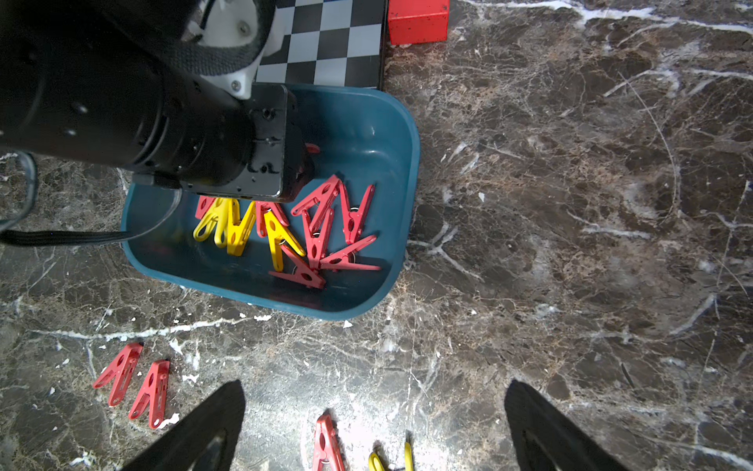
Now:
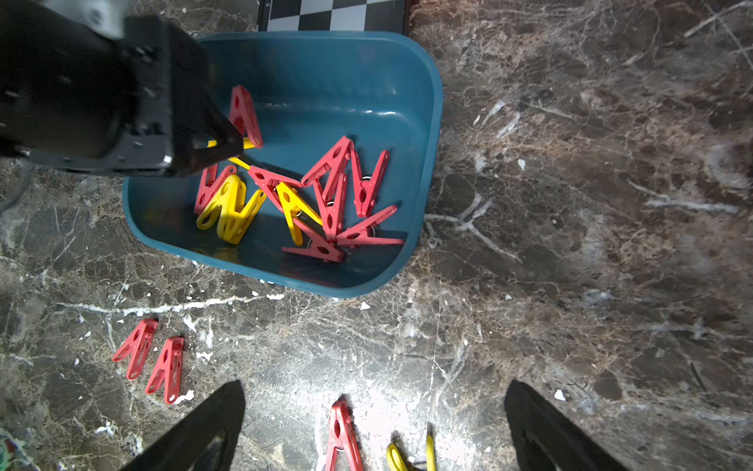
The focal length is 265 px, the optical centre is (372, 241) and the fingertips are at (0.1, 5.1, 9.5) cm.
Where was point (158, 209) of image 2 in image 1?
[153, 236]
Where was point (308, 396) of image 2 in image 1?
[293, 412]
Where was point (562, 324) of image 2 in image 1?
[519, 334]
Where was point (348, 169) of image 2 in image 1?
[335, 204]
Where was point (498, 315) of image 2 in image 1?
[465, 329]
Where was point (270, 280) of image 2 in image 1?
[260, 303]
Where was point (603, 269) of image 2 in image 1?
[551, 286]
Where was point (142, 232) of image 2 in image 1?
[136, 260]
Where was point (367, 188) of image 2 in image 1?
[355, 218]
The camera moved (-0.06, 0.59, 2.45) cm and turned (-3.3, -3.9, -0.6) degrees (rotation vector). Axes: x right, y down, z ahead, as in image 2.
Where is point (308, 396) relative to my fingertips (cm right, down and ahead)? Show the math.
Match in image 1: (293, 412)
Lens distortion: small
Corrected for the turn = (293, 412) rotated by (3.3, 3.9, 0.6) degrees = (313, 388)
Shift in y = 388 - 396 = -8 px, too small to triangulate
Depth by eye: about 22.6 cm
Right of the camera: about -5.5 cm
Down from the camera: about 12.3 cm
Offset = (right, down, depth) - fingertips = (-5.5, 12.3, 22.6) - (0.1, 5.1, 9.5) = (-5.6, 7.2, 13.1) cm
Between the fingers? no
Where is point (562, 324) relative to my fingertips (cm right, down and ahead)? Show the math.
Match in image 1: (519, 334)
Lens distortion: small
Corrected for the turn = (519, 334) rotated by (3.3, 3.9, 0.6) degrees = (540, 322)
Shift in x = 540 - 562 = -22 px
Pixels from centre = 540 - 372 = 168 px
Depth = (focal length * move right - pixels from centre * move ahead) / shift = (265 * (-0.06) - 168 * 2.45) / (-22) = (-15.9 - 411.6) / (-22) = -427.5 / (-22) = 19.4 cm
Right of the camera: about 14.0 cm
Down from the camera: about 5.6 cm
Offset = (right, down, depth) - fingertips = (14.0, 5.6, 19.4) - (0.1, 5.1, 9.5) = (13.9, 0.5, 9.9) cm
Between the fingers? no
